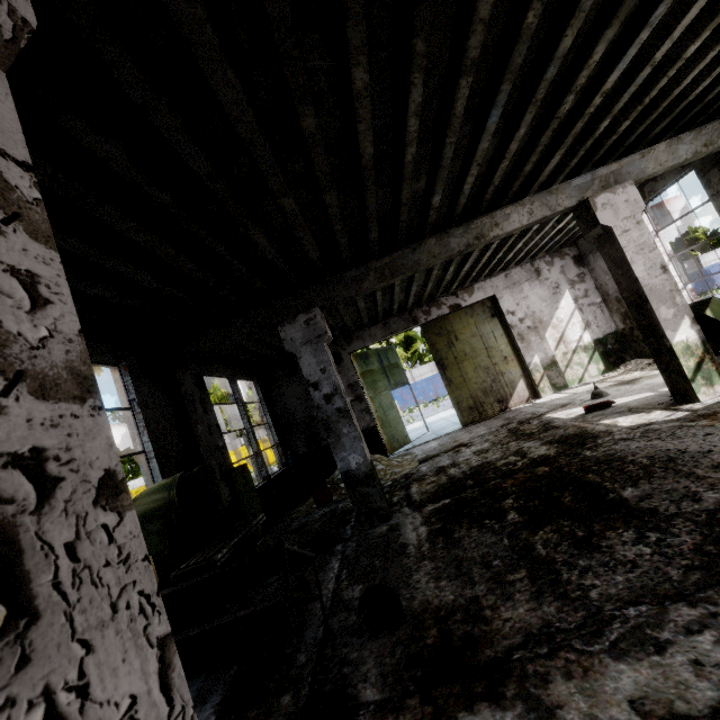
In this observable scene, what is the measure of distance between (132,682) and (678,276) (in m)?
12.5

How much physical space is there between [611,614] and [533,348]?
35.6ft

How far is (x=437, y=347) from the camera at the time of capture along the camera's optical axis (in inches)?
505

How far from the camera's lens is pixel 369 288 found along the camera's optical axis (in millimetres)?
6695

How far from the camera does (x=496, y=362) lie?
12.6 metres

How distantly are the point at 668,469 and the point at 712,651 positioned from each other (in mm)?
2722

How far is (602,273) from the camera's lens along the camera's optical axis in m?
11.8

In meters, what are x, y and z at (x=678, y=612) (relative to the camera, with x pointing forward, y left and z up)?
(2.33, -2.06, -1.63)

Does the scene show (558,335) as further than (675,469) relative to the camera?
Yes

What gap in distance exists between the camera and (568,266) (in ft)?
41.0

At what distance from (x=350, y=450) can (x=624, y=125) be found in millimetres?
6774

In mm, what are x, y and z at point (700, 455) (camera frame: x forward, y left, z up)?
(4223, -3992, -1115)

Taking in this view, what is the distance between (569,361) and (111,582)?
13.7 metres

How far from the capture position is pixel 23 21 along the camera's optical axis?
1.06m

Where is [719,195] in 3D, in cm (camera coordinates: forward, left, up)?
(755, -754, 346)

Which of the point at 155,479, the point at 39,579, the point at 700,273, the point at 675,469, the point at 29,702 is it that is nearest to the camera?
the point at 29,702

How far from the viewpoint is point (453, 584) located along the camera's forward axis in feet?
11.8

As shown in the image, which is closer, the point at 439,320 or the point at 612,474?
the point at 612,474

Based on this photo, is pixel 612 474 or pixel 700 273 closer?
pixel 612 474

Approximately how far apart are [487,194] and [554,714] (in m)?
6.37

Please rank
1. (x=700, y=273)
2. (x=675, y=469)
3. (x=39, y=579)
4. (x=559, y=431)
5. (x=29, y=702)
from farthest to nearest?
1. (x=700, y=273)
2. (x=559, y=431)
3. (x=675, y=469)
4. (x=39, y=579)
5. (x=29, y=702)

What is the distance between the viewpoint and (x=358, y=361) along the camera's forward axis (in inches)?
520

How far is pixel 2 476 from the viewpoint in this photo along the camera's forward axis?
66cm
